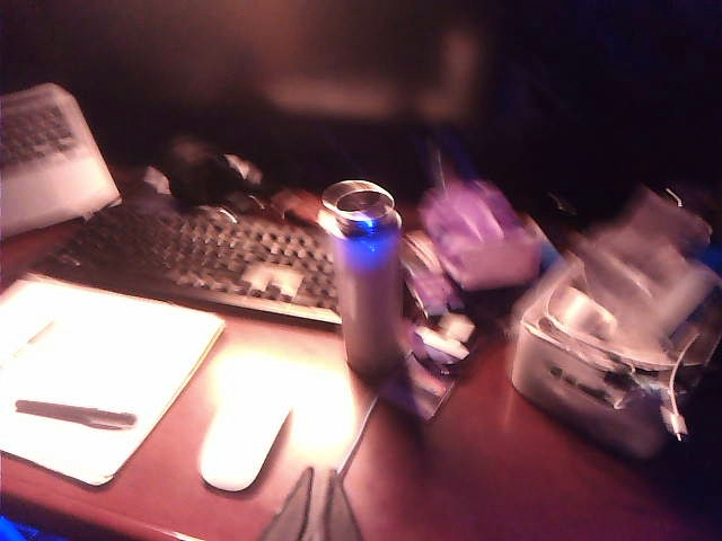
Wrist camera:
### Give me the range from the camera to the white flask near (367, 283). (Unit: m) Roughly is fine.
I'd say 0.48m.

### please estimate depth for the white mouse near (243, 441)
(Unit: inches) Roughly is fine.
Its depth is about 19in.

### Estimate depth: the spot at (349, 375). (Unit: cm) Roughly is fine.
That's 56cm.

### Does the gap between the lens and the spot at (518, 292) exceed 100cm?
no

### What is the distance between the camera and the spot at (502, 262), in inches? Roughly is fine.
That's 24in.

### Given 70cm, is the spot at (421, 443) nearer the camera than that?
yes

